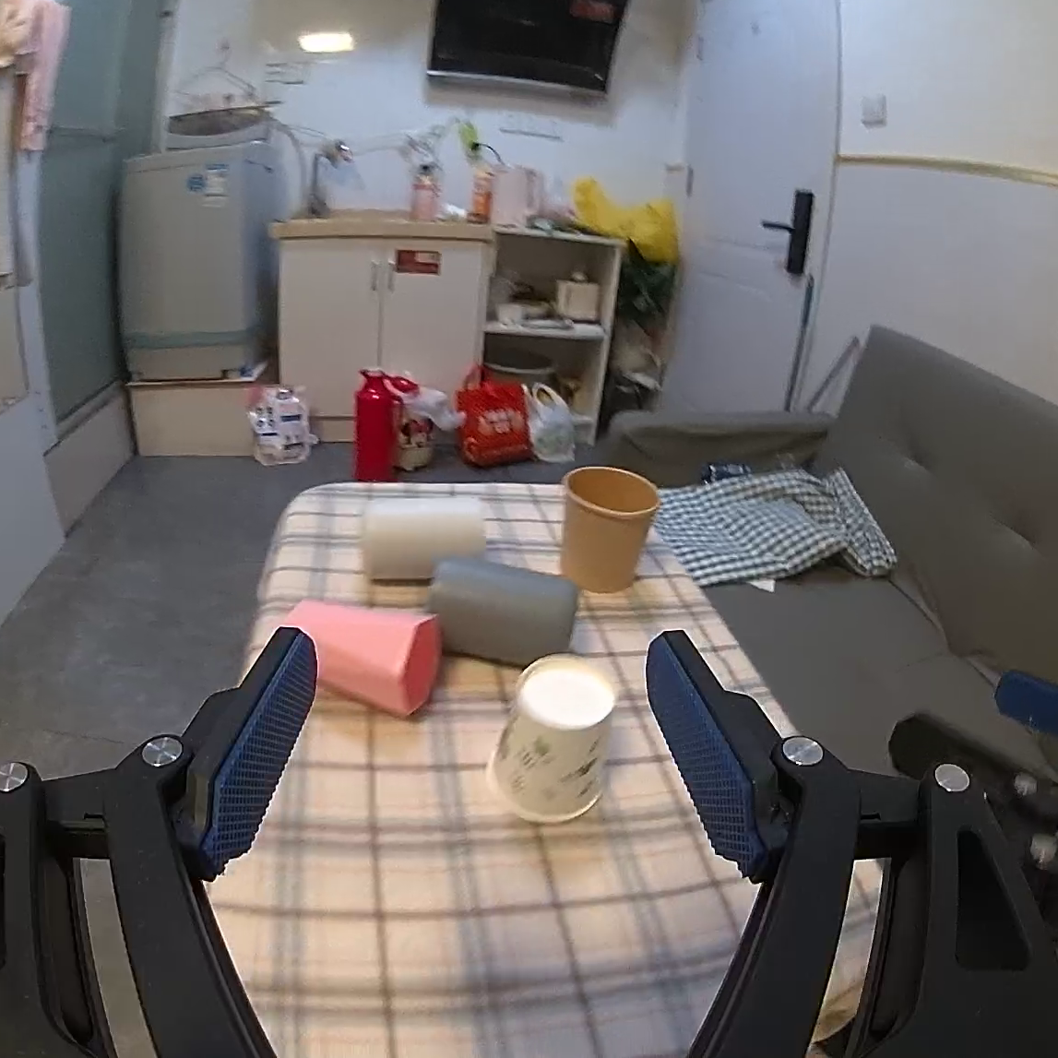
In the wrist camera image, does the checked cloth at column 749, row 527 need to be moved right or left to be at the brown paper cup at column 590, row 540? left
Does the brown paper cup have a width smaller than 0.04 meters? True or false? false
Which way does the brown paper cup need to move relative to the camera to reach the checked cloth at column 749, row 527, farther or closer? farther
